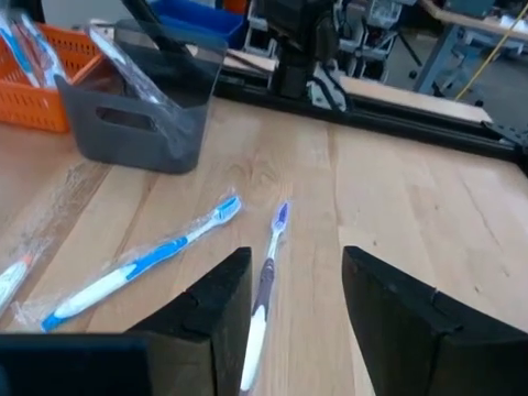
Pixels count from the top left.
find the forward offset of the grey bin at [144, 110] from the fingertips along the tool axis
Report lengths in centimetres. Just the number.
22.2

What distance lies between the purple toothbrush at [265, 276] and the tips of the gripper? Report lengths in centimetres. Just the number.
19.1

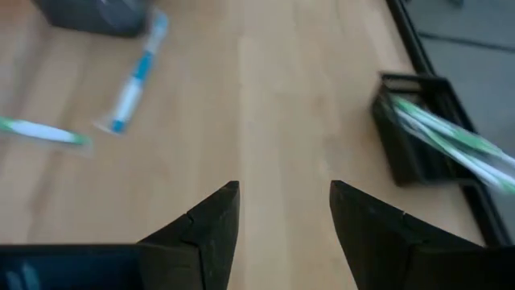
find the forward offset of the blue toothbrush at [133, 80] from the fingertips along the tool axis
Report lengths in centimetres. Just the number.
23.0

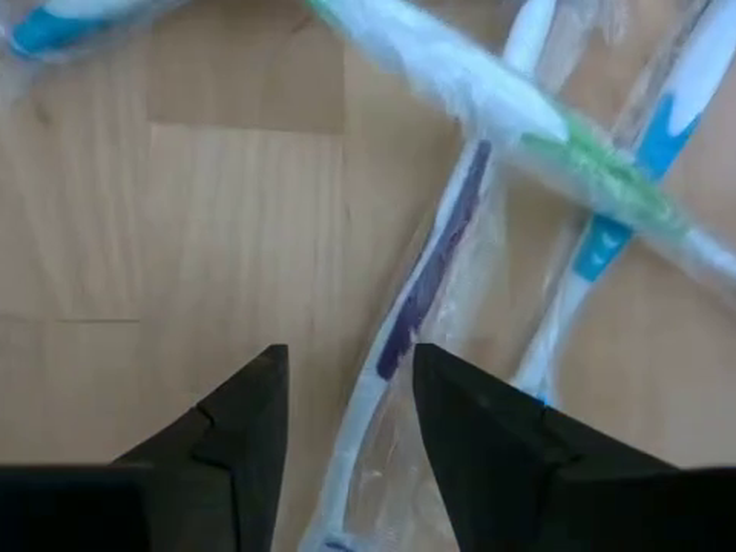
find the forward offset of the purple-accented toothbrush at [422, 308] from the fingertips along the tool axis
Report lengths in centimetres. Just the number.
1.9

